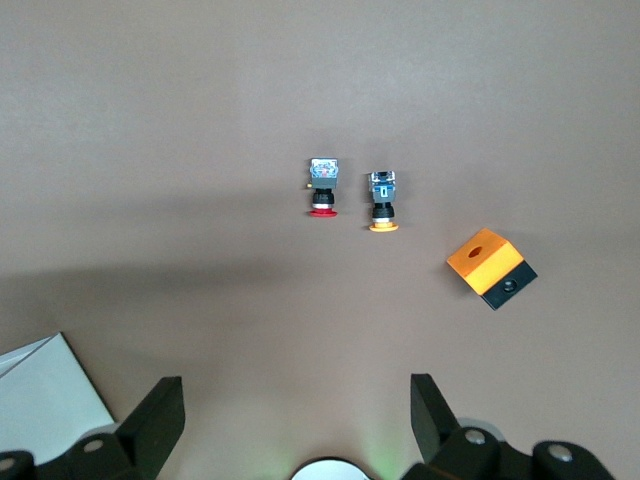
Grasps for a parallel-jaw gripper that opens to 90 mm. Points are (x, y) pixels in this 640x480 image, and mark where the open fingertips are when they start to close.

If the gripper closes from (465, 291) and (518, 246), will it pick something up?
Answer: Yes

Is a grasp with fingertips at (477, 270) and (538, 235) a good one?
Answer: No

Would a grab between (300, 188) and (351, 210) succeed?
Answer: Yes

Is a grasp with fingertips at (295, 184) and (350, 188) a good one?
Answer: Yes

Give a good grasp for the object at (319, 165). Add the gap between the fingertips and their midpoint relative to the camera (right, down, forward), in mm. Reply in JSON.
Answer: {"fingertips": [[304, 186], [342, 186]], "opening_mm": 51, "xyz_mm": [1, -73, 518]}

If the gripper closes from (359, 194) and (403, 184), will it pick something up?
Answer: Yes

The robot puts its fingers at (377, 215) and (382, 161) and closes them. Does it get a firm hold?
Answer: No

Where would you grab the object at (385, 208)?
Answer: [[363, 201], [398, 197]]

